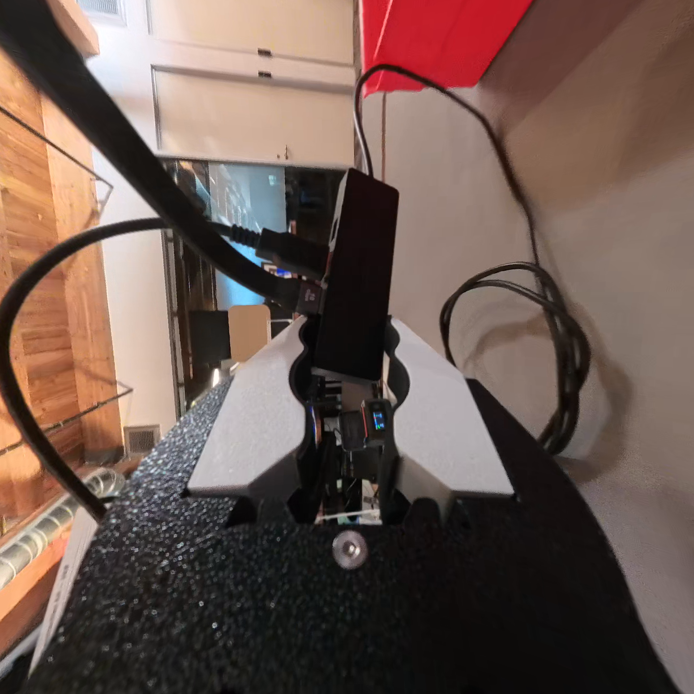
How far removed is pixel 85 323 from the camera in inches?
134.44

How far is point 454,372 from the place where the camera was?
0.096 m

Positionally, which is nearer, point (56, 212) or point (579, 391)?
point (579, 391)

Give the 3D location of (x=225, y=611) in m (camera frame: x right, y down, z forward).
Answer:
(-0.018, 0.039, 0.043)

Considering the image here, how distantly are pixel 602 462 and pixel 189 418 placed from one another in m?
0.212

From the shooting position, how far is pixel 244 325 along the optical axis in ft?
5.637

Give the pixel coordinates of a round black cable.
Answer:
(28,279)

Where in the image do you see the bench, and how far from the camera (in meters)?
(601, 263), 0.163 meters

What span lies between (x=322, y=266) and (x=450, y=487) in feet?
0.340

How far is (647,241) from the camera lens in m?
0.142

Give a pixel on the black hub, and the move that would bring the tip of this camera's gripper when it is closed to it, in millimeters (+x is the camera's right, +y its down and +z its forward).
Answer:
(356,277), offset (4, -16, -19)

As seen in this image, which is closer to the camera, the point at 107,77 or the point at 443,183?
the point at 443,183

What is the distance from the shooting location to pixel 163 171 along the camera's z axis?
7.7 cm

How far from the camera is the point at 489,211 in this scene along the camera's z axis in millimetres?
253

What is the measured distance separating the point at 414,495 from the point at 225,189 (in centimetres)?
441.6

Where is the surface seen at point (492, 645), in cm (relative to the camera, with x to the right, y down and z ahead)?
(2.0, 4.1, 4.0)

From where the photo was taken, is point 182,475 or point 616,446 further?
point 616,446

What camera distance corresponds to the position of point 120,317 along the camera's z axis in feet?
11.646

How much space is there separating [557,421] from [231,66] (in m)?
4.943

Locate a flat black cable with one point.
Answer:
(124, 150)

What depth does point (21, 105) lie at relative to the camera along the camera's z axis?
2876 mm
